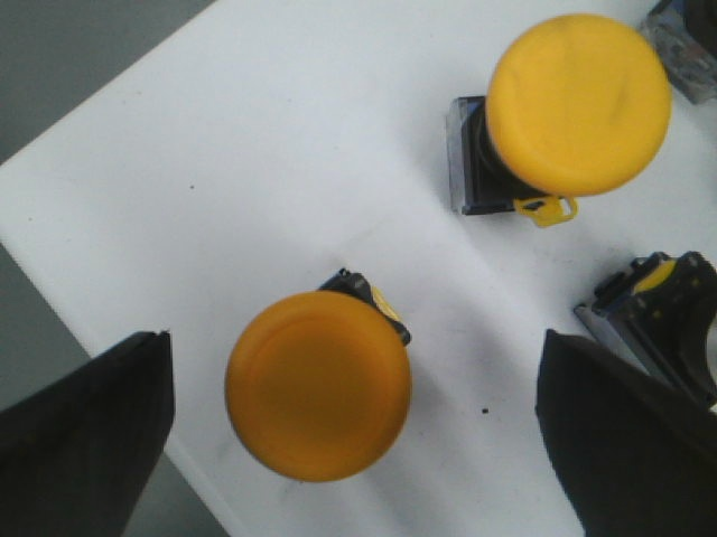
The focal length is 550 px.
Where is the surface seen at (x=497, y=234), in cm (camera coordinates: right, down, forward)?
(4.7, -0.3, 18.6)

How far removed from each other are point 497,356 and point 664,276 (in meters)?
0.058

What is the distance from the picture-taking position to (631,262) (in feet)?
0.614

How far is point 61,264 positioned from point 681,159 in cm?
21.1

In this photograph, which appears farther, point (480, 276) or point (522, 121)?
point (480, 276)

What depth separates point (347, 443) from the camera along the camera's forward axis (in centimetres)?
10.9

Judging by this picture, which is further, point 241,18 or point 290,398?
point 241,18

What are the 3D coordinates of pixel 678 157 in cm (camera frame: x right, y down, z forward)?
(10.9, -3.0, 18.9)

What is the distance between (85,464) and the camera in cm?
7.4

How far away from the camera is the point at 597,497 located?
86mm

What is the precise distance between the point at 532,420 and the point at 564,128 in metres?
0.110

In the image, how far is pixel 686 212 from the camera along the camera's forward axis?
0.188 meters

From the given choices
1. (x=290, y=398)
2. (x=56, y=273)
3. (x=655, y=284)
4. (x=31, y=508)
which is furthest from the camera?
(x=56, y=273)

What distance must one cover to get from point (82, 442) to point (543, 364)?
0.080 meters

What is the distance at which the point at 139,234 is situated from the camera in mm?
183

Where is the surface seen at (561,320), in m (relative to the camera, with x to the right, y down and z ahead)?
(0.068, 0.026, 0.186)

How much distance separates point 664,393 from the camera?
0.259ft

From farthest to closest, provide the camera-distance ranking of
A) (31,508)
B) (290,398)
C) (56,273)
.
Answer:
1. (56,273)
2. (290,398)
3. (31,508)

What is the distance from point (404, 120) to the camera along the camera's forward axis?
187 millimetres

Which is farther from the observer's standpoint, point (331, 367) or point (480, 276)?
point (480, 276)

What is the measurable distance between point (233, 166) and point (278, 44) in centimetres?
4.4

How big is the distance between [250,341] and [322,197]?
0.083m

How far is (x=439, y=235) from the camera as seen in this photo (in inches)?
7.31
